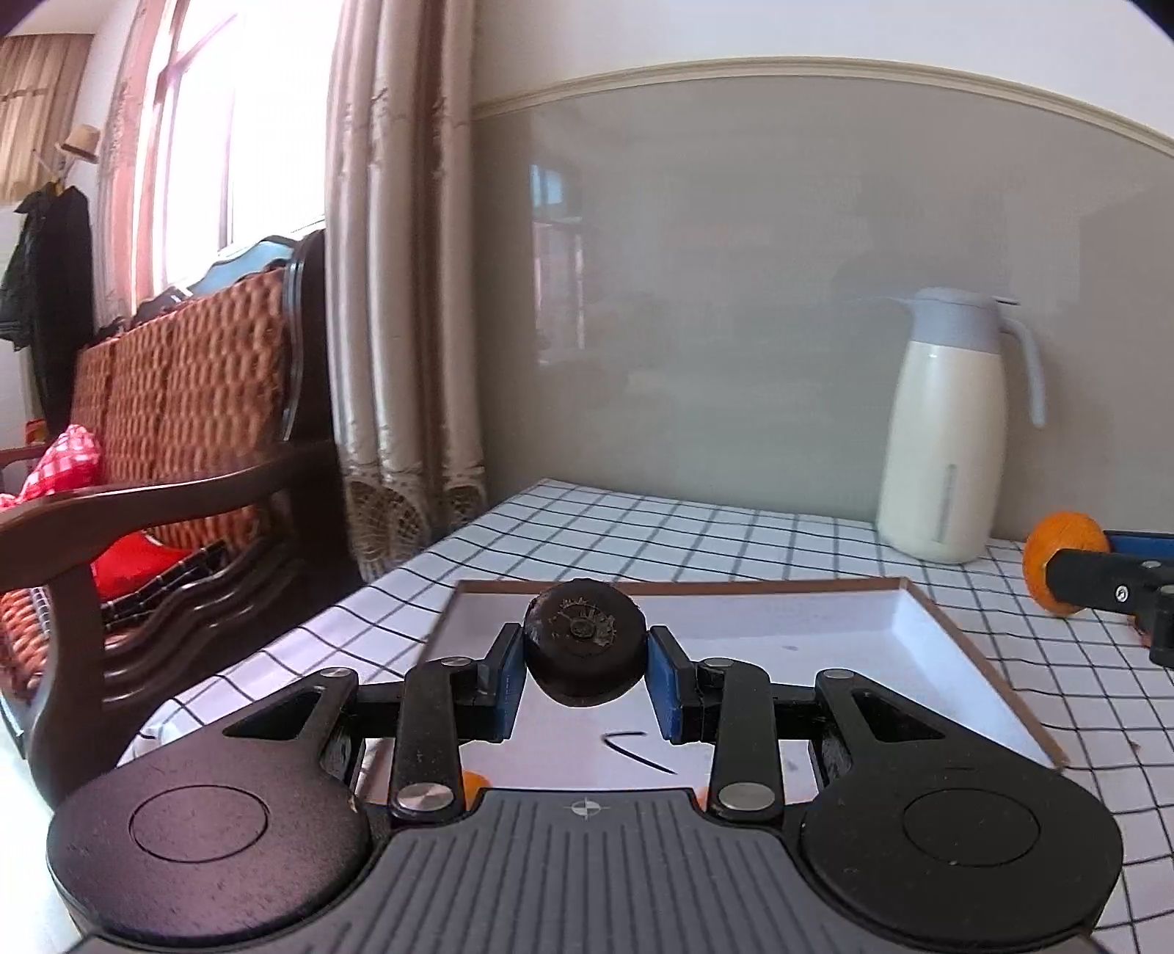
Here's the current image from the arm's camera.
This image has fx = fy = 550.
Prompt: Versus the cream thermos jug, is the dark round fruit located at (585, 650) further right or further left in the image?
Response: left

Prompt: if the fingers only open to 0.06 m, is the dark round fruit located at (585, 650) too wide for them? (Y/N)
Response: N

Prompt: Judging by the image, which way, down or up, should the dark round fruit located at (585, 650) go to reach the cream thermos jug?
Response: up

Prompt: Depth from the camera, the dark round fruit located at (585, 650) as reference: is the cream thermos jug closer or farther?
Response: farther

